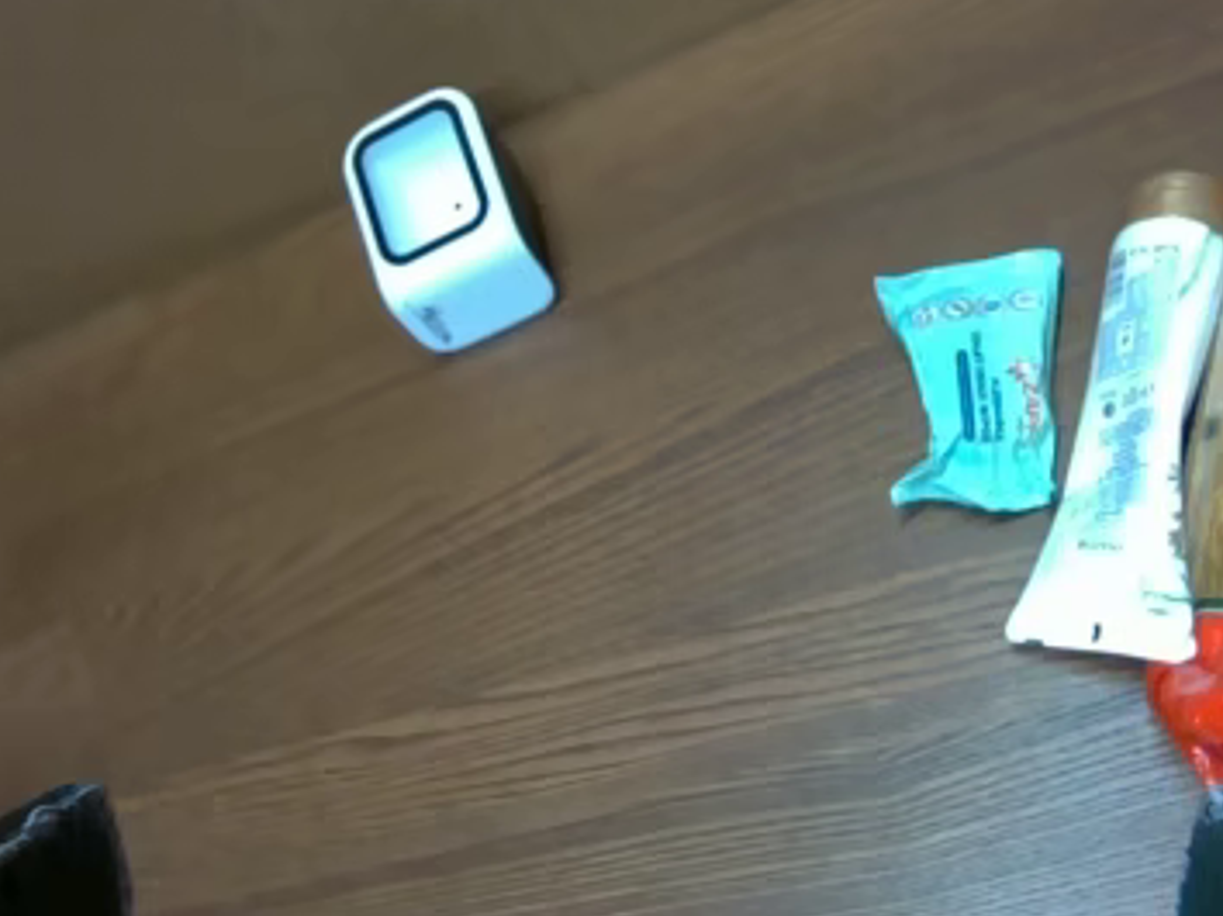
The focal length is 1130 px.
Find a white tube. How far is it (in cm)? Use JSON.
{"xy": [1107, 599], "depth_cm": 42.9}
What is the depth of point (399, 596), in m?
0.617
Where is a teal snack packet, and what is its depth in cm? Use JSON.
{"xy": [975, 305], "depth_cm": 51.8}
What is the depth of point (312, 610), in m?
0.639
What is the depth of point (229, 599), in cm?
66.9
